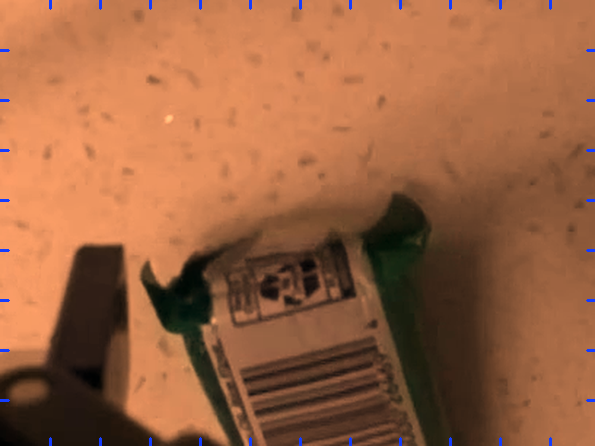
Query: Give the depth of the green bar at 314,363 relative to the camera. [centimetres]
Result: 19.2
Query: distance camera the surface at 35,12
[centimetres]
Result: 18.8
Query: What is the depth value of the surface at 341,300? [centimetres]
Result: 18.9
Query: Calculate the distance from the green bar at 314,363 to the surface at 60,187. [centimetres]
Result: 5.9
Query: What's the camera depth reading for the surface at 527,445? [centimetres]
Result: 23.0
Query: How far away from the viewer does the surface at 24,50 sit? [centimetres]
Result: 19.1
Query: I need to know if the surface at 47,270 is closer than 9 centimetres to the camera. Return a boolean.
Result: False
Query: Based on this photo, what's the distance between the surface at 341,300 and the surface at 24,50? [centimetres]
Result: 7.3
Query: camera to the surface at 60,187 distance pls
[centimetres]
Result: 20.3
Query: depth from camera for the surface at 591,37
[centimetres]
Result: 19.0
